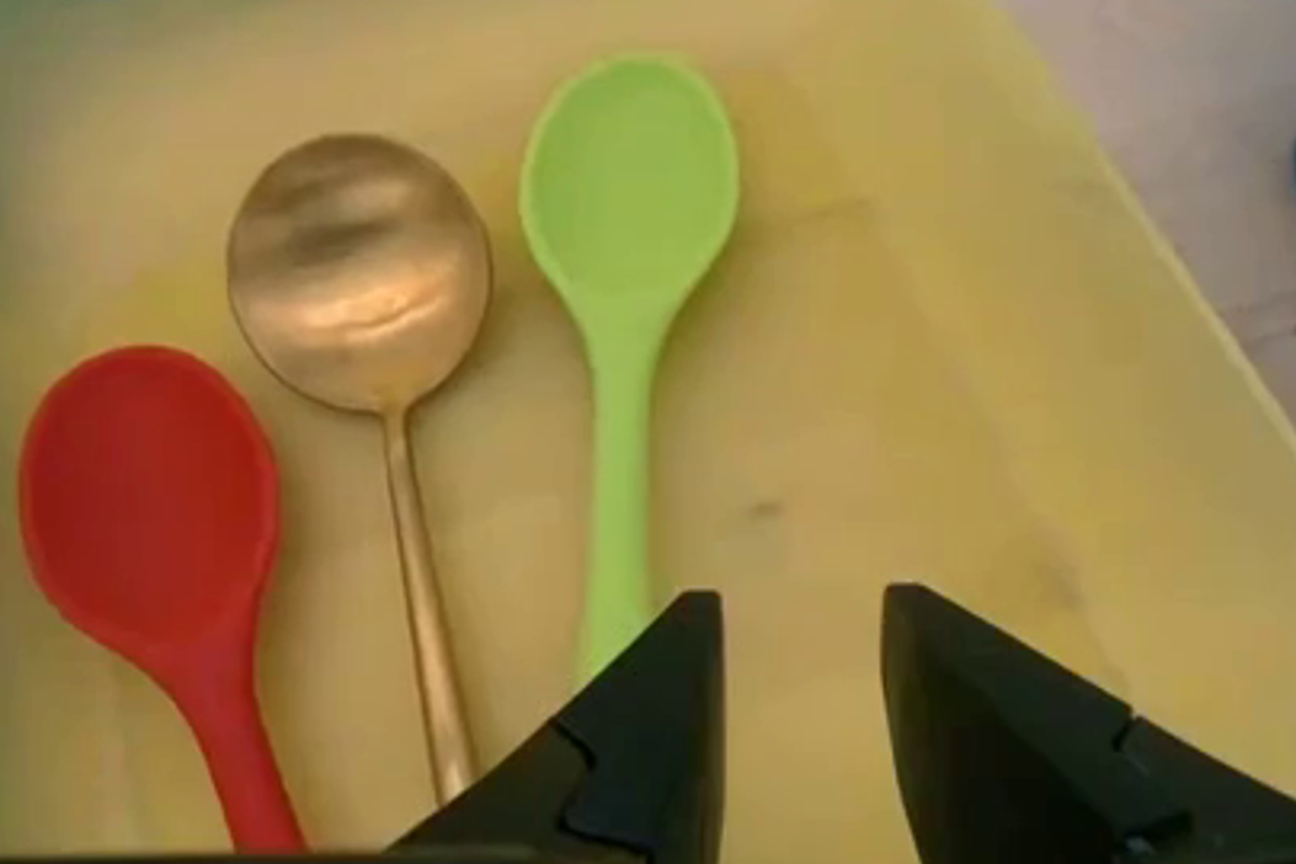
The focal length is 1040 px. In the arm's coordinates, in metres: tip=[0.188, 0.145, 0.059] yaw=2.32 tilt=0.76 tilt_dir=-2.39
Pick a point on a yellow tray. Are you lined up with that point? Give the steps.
Yellow tray: pixel (1108, 433)
Where the gripper would land if lowered vertically: (760, 722)
Error right in the image ≈ 0.063 m
Error up in the image ≈ 0.050 m
Image right, in the arm's axes = (cos(yaw), sin(yaw)) = (cos(2.32), sin(2.32)) = (-0.681, 0.732)
Image up, in the arm's axes = (-sin(yaw), cos(yaw)) = (-0.732, -0.681)
Move = error right × image right + error up × image up = 0.063 × (-0.681, 0.732) + 0.050 × (-0.732, -0.681) = (-0.080, 0.012) m
New position = tip + move = (0.188, 0.145) + (-0.080, 0.012) = (0.108, 0.157) m
Length of the move = √((-0.080)² + 0.012²) = 0.081 m
Lined up (within 0.02 m)? 0.081 ≥ 0.02, so no
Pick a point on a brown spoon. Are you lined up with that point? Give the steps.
Brown spoon: pixel (360, 260)
Where the gripper would land if lowered vertically: (760, 722)
Error right in the image ≈ -0.073 m
Error up in the image ≈ 0.082 m
Image right, in the arm's axes = (cos(yaw), sin(yaw)) = (cos(2.32), sin(2.32)) = (-0.681, 0.732)
Image up, in the arm's axes = (-sin(yaw), cos(yaw)) = (-0.732, -0.681)
Move = error right × image right + error up × image up = -0.073 × (-0.681, 0.732) + 0.082 × (-0.732, -0.681) = (-0.010, -0.109) m
New position = tip + move = (0.188, 0.145) + (-0.010, -0.109) = (0.178, 0.036) m
Length of the move = √((-0.010)² + (-0.109)²) = 0.109 m
Lined up (within 0.02 m)? 0.109 ≥ 0.02, so no
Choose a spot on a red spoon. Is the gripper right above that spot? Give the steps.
Red spoon: pixel (161, 548)
Where the gripper would land if lowered vertically: (760, 722)
Error right in the image ≈ -0.099 m
Error up in the image ≈ 0.027 m
Image right, in the arm's axes = (cos(yaw), sin(yaw)) = (cos(2.32), sin(2.32)) = (-0.681, 0.732)
Image up, in the arm's axes = (-sin(yaw), cos(yaw)) = (-0.732, -0.681)
Move = error right × image right + error up × image up = -0.099 × (-0.681, 0.732) + 0.027 × (-0.732, -0.681) = (0.048, -0.091) m
New position = tip + move = (0.188, 0.145) + (0.048, -0.091) = (0.236, 0.054) m
Length of the move = √(0.048² + (-0.091)²) = 0.103 m
Lined up (within 0.02 m)? 0.103 ≥ 0.02, so no
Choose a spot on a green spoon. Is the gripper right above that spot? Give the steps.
Green spoon: pixel (622, 209)
Where the gripper would land if lowered vertically: (760, 722)
Error right in the image ≈ -0.024 m
Error up in the image ≈ 0.089 m
Image right, in the arm's axes = (cos(yaw), sin(yaw)) = (cos(2.32), sin(2.32)) = (-0.681, 0.732)
Image up, in the arm's axes = (-sin(yaw), cos(yaw)) = (-0.732, -0.681)
Move = error right × image right + error up × image up = -0.024 × (-0.681, 0.732) + 0.089 × (-0.732, -0.681) = (-0.049, -0.078) m
New position = tip + move = (0.188, 0.145) + (-0.049, -0.078) = (0.139, 0.067) m
Length of the move = √((-0.049)² + (-0.078)²) = 0.092 m
Lined up (within 0.02 m)? 0.092 ≥ 0.02, so no
